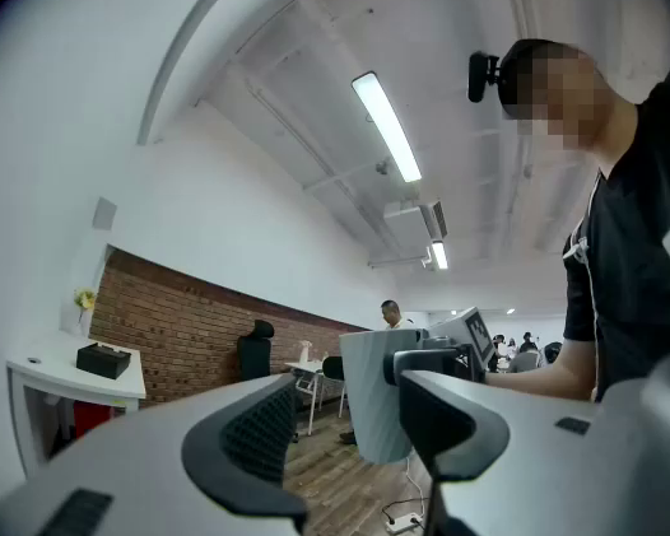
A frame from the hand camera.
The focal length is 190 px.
the spot at pixel (426, 282) depth (from camera)	4.63 m
the spot at pixel (387, 180) z distance from camera	2.44 m
real distance the spot at pixel (298, 346) to the spot at pixel (488, 241)	4.04 m
the spot at pixel (437, 223) depth value	2.33 m
viewer distance to the spot at pixel (519, 334)	3.47 m
